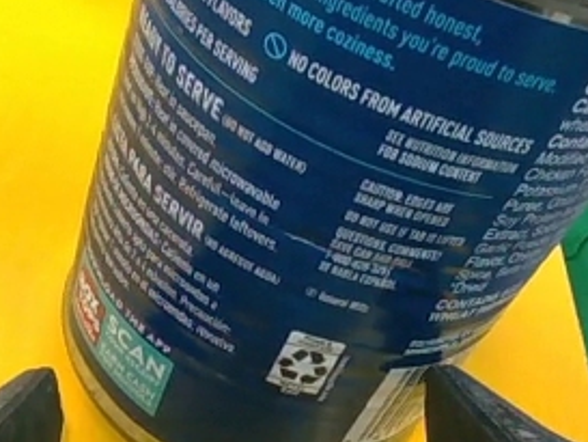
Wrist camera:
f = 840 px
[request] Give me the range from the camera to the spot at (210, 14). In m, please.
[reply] 0.108 m
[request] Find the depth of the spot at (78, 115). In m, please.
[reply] 0.231 m
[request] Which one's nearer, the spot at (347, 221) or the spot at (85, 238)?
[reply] the spot at (347, 221)
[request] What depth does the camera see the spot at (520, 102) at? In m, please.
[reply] 0.103 m
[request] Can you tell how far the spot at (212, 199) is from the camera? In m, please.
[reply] 0.120 m
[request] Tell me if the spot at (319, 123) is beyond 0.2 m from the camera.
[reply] nope
